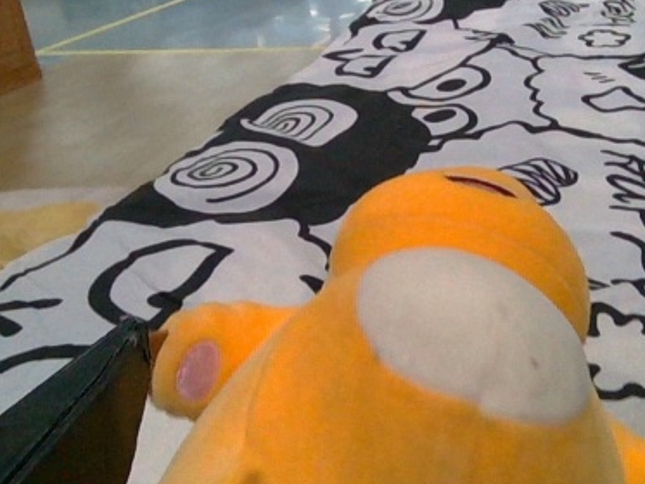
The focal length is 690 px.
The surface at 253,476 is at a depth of 0.155 m.
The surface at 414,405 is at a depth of 0.146 m.
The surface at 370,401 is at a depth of 0.152 m.
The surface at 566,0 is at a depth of 1.017 m.
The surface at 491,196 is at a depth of 0.244 m.
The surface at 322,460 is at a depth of 0.150 m.
